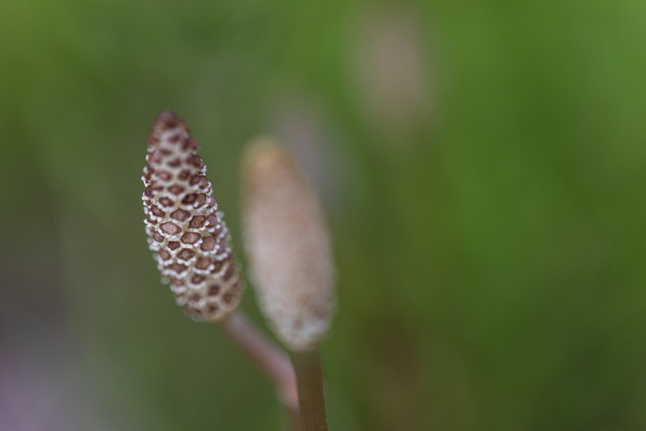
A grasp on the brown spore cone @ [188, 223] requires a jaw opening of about 1 centimeter.
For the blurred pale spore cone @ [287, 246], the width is 1 centimeter.
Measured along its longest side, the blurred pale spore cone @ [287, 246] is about 3 centimeters.
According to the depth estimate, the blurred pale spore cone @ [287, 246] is 12 centimeters from the camera.
